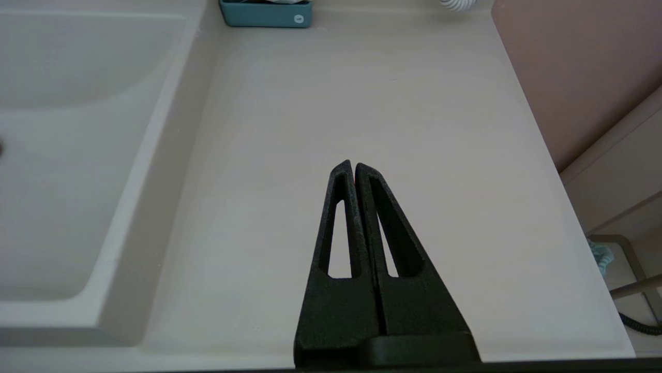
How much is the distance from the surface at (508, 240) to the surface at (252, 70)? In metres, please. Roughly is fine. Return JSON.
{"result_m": 0.35}

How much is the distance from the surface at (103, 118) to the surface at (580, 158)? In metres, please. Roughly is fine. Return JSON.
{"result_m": 0.96}

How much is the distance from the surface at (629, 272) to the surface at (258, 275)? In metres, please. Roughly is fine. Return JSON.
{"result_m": 1.24}

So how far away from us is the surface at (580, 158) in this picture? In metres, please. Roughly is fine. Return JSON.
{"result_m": 0.78}

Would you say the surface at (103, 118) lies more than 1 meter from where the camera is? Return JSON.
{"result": false}

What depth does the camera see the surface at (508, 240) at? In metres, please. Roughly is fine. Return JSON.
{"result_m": 0.30}

